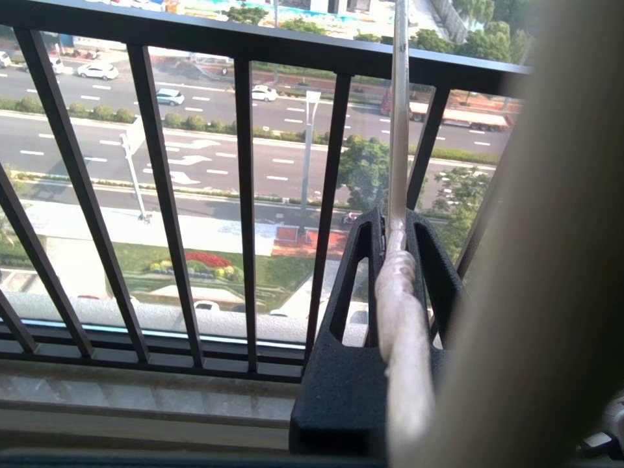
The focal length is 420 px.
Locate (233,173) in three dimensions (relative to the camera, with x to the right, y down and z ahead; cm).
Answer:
(-9.9, -7.8, 56.8)

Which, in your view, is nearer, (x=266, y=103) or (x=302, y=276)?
(x=266, y=103)

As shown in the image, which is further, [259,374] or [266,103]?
[259,374]

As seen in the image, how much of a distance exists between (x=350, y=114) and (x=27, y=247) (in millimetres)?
547

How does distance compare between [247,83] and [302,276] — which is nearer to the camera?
[247,83]

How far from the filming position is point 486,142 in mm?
518

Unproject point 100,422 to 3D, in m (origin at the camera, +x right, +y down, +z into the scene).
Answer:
(-0.410, 0.370, 0.870)

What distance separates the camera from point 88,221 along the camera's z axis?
2.131ft

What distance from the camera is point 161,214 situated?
0.640m

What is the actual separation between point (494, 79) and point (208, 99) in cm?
32.1

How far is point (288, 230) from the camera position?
63.0 centimetres

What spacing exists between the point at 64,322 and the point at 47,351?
4.88 inches

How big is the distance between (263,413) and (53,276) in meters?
0.443

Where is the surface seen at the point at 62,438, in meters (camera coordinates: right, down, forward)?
(-0.502, 0.415, 0.907)

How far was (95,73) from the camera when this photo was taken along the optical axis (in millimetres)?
507

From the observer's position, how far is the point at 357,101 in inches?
18.94

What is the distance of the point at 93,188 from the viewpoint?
62.4 cm

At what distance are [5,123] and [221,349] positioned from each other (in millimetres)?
504

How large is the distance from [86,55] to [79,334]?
512 mm

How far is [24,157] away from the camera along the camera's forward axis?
0.605 meters

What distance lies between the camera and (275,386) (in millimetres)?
868
